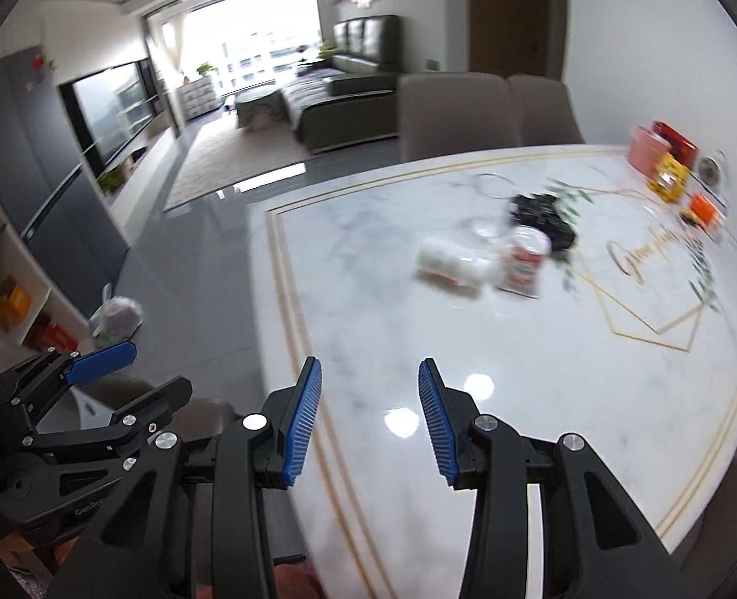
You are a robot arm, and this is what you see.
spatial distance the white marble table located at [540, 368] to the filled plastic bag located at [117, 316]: 67.7 inches.
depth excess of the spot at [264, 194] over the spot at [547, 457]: 73.2 inches.
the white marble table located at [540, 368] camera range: 11.4 inches.
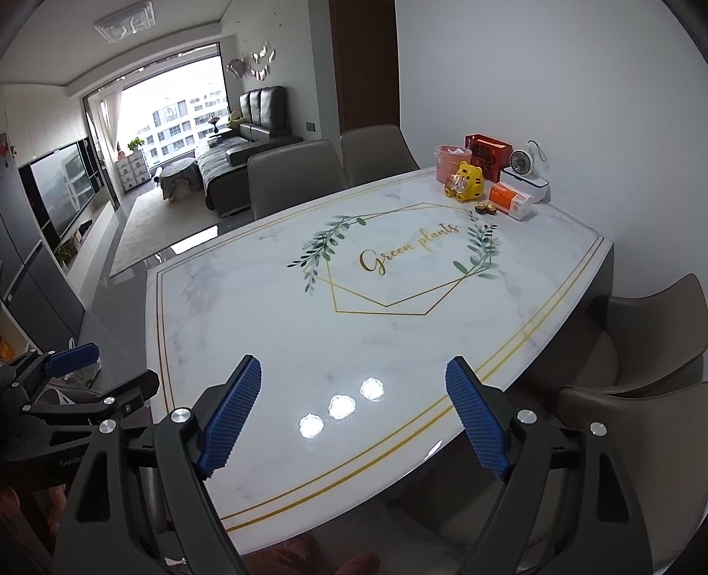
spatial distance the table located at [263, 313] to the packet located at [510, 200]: 30.6 inches.
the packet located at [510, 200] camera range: 29.6 inches.
